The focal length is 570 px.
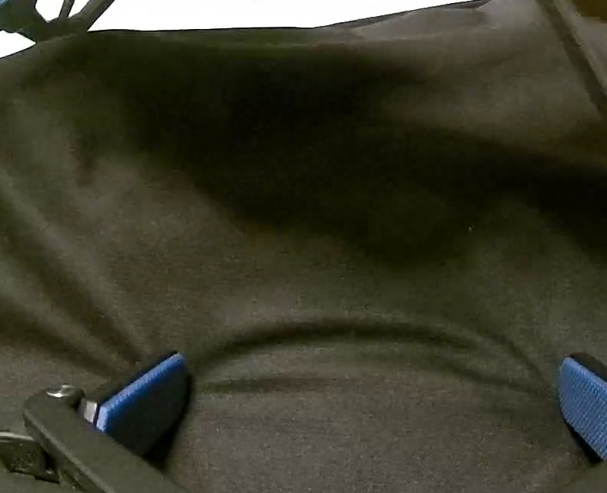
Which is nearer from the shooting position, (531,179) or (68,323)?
(68,323)

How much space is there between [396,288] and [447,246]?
21 millimetres

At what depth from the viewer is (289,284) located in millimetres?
148

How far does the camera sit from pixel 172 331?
0.460ft

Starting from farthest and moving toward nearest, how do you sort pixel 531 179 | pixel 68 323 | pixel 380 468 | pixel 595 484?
pixel 531 179, pixel 68 323, pixel 380 468, pixel 595 484

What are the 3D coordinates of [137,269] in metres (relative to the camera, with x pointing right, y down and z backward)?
(-0.045, 0.006, -0.150)

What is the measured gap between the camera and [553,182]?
0.169 metres

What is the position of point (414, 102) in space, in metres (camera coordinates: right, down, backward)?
(0.037, -0.048, -0.186)

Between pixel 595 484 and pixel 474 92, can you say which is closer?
pixel 595 484

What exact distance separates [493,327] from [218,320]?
0.227ft

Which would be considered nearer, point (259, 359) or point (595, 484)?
point (595, 484)

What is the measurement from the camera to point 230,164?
0.170 metres

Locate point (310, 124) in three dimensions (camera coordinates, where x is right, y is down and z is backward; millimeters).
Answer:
(2, -38, -179)

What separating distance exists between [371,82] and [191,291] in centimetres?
9.5

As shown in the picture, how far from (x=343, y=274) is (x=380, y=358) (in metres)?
0.025

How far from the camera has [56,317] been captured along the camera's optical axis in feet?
0.466

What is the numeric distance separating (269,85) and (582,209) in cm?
11.0

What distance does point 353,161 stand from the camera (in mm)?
171

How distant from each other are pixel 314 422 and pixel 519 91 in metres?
0.138

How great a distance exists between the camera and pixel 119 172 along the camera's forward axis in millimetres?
169

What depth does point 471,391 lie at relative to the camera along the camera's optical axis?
0.129 meters

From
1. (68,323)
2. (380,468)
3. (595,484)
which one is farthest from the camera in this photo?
(68,323)

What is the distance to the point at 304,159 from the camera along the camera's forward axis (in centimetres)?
17.1
